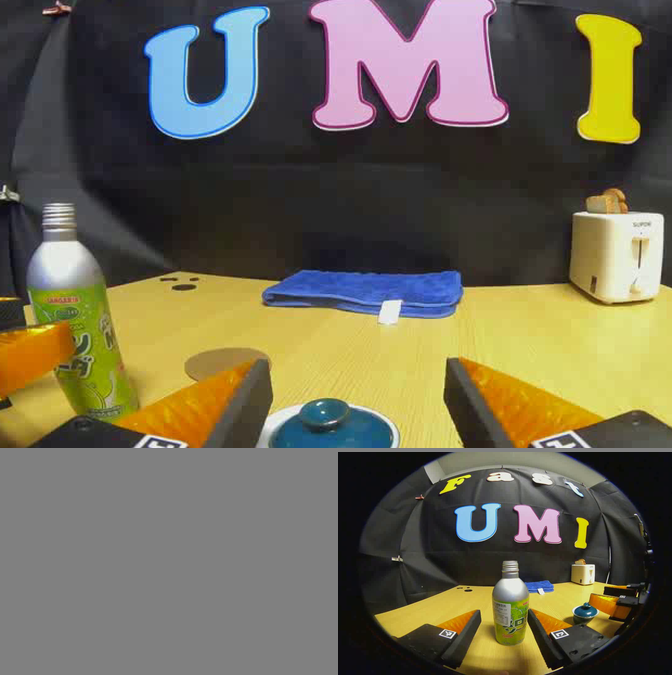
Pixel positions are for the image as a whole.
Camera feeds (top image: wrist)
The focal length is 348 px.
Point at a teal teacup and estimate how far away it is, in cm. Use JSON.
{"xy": [329, 445], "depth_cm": 13.8}
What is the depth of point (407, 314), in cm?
55.4
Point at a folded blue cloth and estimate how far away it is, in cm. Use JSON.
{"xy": [365, 291], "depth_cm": 64.3}
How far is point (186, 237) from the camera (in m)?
0.84
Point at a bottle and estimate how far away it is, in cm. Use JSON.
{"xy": [78, 315], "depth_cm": 16.9}
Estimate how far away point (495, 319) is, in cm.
50.4
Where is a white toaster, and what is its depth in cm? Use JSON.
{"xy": [617, 255], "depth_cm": 45.5}
